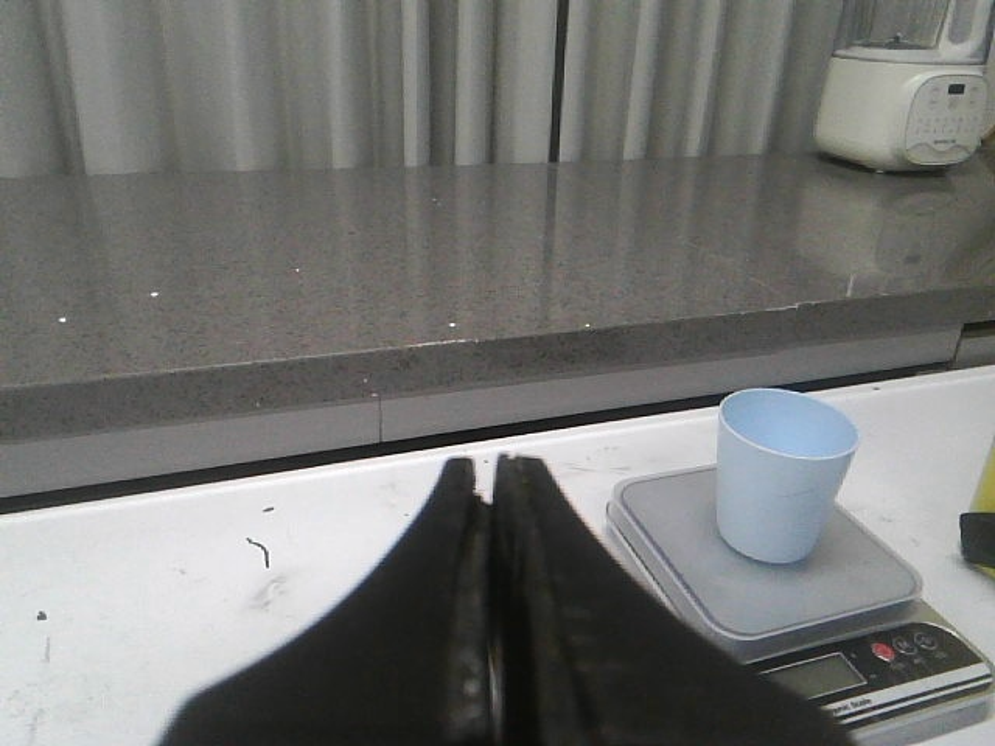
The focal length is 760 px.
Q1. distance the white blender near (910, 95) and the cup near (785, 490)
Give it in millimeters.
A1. 931 mm

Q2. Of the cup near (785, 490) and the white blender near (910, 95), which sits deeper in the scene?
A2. the white blender

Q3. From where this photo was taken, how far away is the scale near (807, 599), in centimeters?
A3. 42.9 cm

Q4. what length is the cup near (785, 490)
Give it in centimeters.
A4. 10.2 cm

